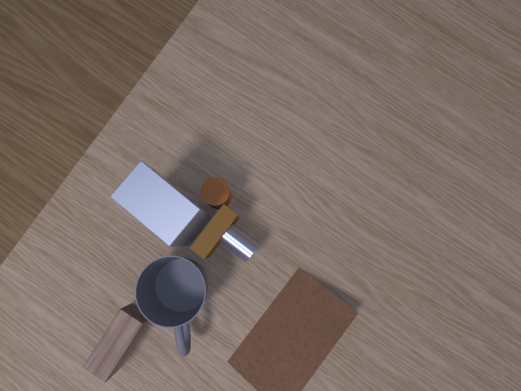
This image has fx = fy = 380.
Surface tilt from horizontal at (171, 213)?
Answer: 0°
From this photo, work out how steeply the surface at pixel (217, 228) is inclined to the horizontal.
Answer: 0°
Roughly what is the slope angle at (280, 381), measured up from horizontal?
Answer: 17°
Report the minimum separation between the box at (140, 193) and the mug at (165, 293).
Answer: 11 mm
